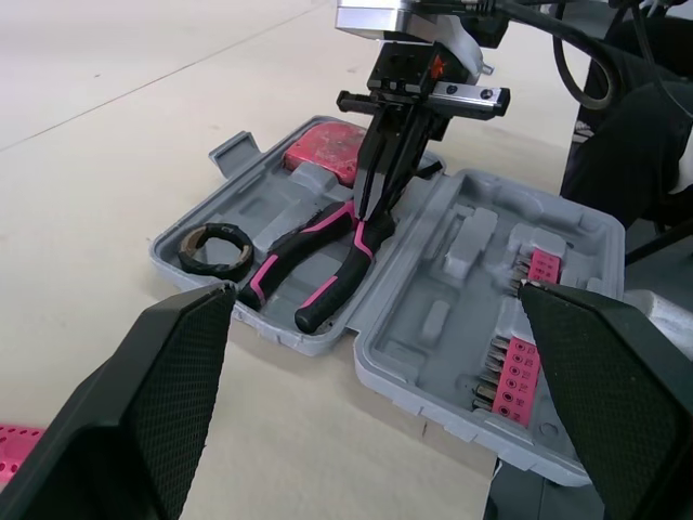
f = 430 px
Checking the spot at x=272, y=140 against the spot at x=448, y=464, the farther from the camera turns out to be the spot at x=272, y=140.
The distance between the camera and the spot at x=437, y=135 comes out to 27.7cm.
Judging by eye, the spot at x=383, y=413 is 20.3cm from the camera.
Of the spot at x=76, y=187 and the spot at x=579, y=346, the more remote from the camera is the spot at x=76, y=187.
